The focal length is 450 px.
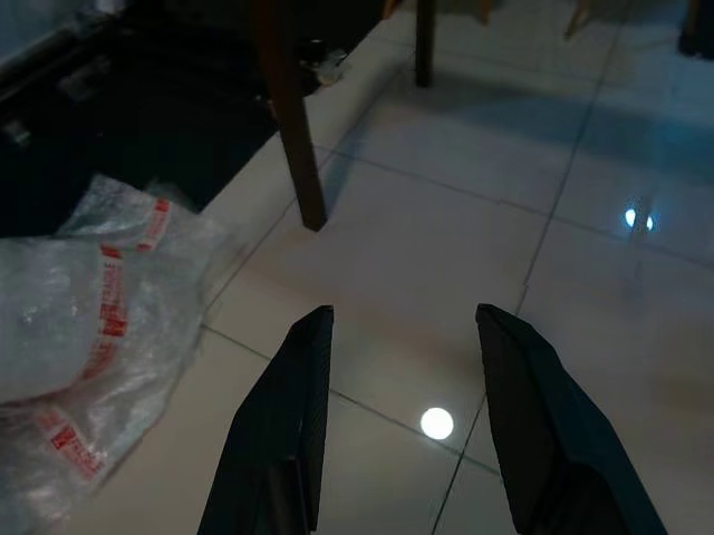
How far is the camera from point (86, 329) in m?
0.733

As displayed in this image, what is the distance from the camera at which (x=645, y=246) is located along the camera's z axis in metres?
0.933

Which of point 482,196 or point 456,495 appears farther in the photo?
point 482,196

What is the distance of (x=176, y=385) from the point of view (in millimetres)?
830

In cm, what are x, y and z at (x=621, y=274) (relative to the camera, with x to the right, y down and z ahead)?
(53.0, 2.9, 89.8)

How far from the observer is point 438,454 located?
0.724 meters

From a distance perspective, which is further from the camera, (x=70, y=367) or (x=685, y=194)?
(x=685, y=194)

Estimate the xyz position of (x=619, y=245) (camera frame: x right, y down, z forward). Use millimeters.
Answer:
(549, -30, 939)

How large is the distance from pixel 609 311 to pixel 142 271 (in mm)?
879

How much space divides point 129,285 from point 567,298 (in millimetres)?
814

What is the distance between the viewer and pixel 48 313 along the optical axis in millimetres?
694

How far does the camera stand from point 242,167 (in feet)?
3.715

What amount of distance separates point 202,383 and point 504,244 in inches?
26.08

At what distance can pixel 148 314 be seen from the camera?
32.37 inches

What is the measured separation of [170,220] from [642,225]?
1.026 metres

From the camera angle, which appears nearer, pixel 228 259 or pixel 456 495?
pixel 456 495

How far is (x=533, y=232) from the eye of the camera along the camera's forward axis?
97.2 cm

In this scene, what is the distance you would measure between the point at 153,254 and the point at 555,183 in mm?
895

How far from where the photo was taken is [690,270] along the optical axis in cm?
89.4

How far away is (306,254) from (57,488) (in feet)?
1.933

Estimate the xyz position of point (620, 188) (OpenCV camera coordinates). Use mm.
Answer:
(604, -162, 1028)
